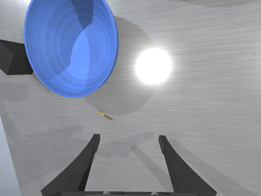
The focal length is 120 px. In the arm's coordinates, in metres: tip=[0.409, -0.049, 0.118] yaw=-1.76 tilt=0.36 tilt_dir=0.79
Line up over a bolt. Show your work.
Bolt: pixel (103, 114)
Where the gripper would land: (134, 128)
Offset right in the picture ≈ -0.048 m
Offset up in the picture ≈ 0.016 m
Picture right, in the arm's axes = (cos(yaw), sin(yaw)) = (cos(-1.76), sin(-1.76)) = (-0.188, -0.982)
Picture up, in the arm's axes = (-sin(yaw), cos(yaw)) = (0.982, -0.188)
Move = offset right × picture right + offset up × picture up = -0.048 × (-0.188, -0.982) + 0.016 × (0.982, -0.188) = (0.025, 0.044) m
Goal = tip + move = (0.409, -0.049) + (0.025, 0.044) = (0.434, -0.005) m
Length of the move = √(0.025² + 0.044²) = 0.051 m
Lined up before the move (within 0.02 m)? 0.051 ≥ 0.02, so no
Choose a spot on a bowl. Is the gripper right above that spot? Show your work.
Bowl: pixel (71, 44)
Where the gripper would land: (134, 128)
Offset right in the picture ≈ -0.099 m
Offset up in the picture ≈ 0.118 m
Picture right, in the arm's axes = (cos(yaw), sin(yaw)) = (cos(-1.76), sin(-1.76)) = (-0.188, -0.982)
Picture up, in the arm's axes = (-sin(yaw), cos(yaw)) = (0.982, -0.188)
Move = offset right × picture right + offset up × picture up = -0.099 × (-0.188, -0.982) + 0.118 × (0.982, -0.188) = (0.134, 0.075) m
Goal = tip + move = (0.409, -0.049) + (0.134, 0.075) = (0.543, 0.026) m
Length of the move = √(0.134² + 0.075²) = 0.154 m
Lined up (within 0.02 m)? 0.154 ≥ 0.02, so no
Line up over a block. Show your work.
Block: pixel (14, 59)
Where the gripper would land: (134, 128)
Offset right in the picture ≈ -0.175 m
Offset up in the picture ≈ 0.095 m
Picture right, in the arm's axes = (cos(yaw), sin(yaw)) = (cos(-1.76), sin(-1.76)) = (-0.188, -0.982)
Picture up, in the arm's axes = (-sin(yaw), cos(yaw)) = (0.982, -0.188)
Move = offset right × picture right + offset up × picture up = -0.175 × (-0.188, -0.982) + 0.095 × (0.982, -0.188) = (0.126, 0.154) m
Goal = tip + move = (0.409, -0.049) + (0.126, 0.154) = (0.535, 0.105) m
Length of the move = √(0.126² + 0.154²) = 0.199 m
Lined up before the move (within 0.02 m)? 0.199 ≥ 0.02, so no
